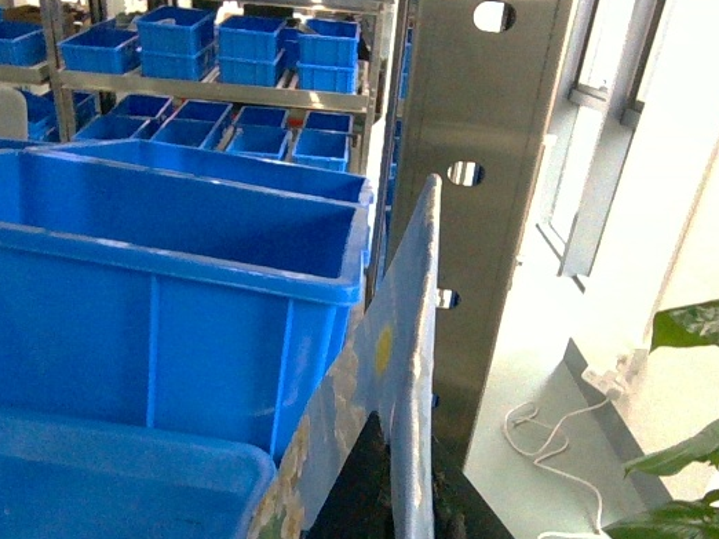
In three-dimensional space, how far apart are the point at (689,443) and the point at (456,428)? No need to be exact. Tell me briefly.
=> Approximately 36 in.
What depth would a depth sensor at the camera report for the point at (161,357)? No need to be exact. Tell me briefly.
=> I'd estimate 16 in.
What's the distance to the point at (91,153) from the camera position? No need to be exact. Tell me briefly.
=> Close to 33 in.
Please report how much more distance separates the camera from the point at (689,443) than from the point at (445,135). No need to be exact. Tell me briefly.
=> 30 in more distance.
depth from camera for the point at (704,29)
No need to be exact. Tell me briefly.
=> Roughly 56 in from the viewpoint.
